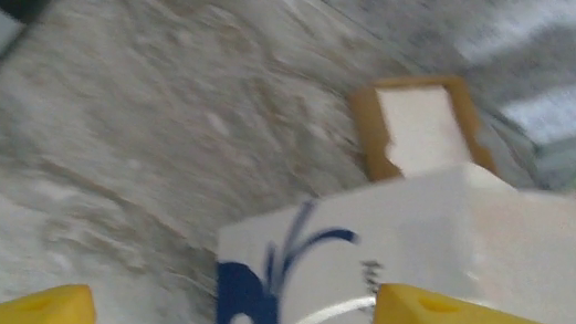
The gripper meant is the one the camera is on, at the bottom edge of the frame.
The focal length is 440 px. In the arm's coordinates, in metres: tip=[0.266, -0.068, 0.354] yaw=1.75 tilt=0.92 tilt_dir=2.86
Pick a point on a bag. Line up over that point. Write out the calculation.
Bag: at (388, 246)
Going straight down, the gripper lands at: (34, 305)
Error right in the image: about 0.168 m
Error up in the image: about 0.035 m
Image right, in the arm's axes = (cos(yaw), sin(yaw)) = (cos(1.75), sin(1.75)) = (-0.178, 0.984)
Image up, in the arm's axes = (-sin(yaw), cos(yaw)) = (-0.984, -0.178)
Move = error right * image right + error up * image up = 0.168 * (-0.178, 0.984) + 0.035 * (-0.984, -0.178) = (-0.064, 0.159) m
New position = tip + move = (0.266, -0.068) + (-0.064, 0.159) = (0.202, 0.091) m
Distance to move = sqrt((-0.064)^2 + 0.159^2) = 0.171 m
Lined up before the move (within 0.02 m)? 0.171 >= 0.02, so no
